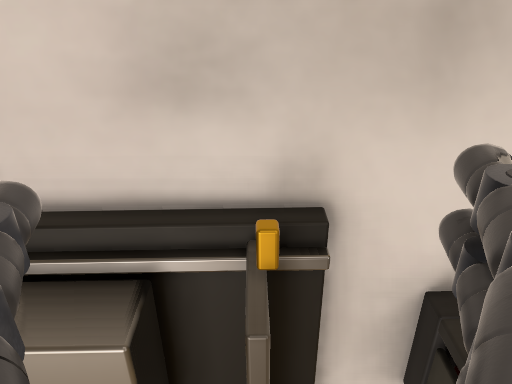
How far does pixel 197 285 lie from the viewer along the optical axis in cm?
22.8

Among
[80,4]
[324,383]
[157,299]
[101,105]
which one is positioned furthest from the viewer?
[324,383]

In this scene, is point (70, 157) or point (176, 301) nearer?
point (70, 157)

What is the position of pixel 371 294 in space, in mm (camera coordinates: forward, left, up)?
(257, -76, -67)

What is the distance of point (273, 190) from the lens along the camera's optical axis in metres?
0.220

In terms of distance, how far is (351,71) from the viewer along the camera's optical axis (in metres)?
0.190

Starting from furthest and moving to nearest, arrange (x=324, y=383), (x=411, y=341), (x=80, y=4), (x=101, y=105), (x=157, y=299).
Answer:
(x=324, y=383)
(x=411, y=341)
(x=157, y=299)
(x=101, y=105)
(x=80, y=4)

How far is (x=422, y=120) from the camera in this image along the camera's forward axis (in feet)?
0.664

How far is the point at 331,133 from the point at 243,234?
71mm

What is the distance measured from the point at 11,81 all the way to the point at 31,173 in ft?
0.162

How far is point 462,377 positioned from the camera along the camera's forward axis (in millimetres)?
79

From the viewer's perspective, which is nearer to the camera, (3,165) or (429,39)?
(429,39)

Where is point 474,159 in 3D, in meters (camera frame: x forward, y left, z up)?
(0.114, -0.064, 0.009)

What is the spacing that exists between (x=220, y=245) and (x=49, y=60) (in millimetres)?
124

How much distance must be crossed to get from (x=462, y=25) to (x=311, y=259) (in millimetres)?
134

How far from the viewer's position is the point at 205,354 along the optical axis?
256 mm

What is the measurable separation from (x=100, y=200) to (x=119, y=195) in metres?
0.012

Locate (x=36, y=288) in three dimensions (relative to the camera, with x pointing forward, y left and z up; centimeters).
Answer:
(21.7, 12.2, -5.4)

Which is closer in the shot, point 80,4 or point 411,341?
point 80,4

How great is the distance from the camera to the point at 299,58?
18.7 cm

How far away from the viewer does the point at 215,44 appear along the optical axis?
18.4 cm

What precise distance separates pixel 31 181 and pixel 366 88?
0.185 metres

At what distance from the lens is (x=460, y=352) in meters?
0.213
